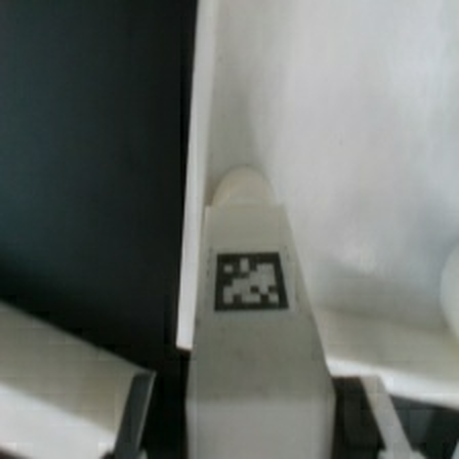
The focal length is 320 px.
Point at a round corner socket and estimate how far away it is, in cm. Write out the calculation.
Location: (242, 185)
Endpoints: (217, 187), (268, 185)
Size in pixels = √((268 - 217)² + (187 - 185)²) = 51 px
Physical size ≈ 2.4 cm
Distance = focal length · physical size / size in pixels = 320 · 2.4 / 51 = 15.1 cm
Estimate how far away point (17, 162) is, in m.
0.15
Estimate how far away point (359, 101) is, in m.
0.15
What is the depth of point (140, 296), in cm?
16.6
